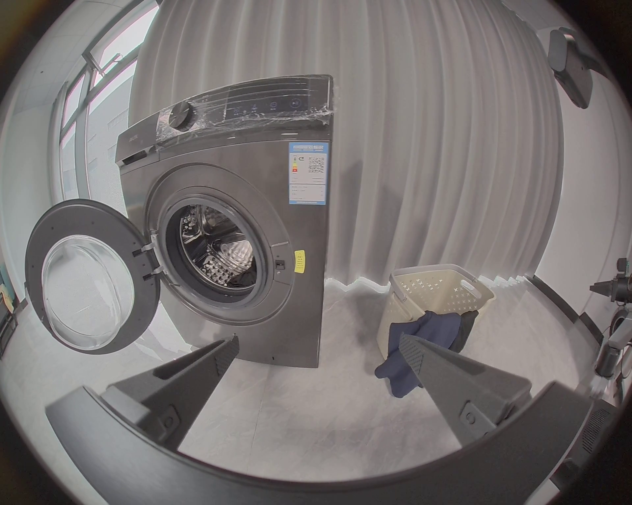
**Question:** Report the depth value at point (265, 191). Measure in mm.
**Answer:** 301 mm.

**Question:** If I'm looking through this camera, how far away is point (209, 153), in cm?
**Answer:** Roughly 26.7 cm.

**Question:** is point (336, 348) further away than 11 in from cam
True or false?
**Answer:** true

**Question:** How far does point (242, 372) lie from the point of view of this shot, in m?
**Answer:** Depth: 0.543 m.

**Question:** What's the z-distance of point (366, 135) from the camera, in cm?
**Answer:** 66.2 cm or so.

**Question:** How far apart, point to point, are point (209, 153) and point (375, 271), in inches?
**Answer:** roughly 40.3 in

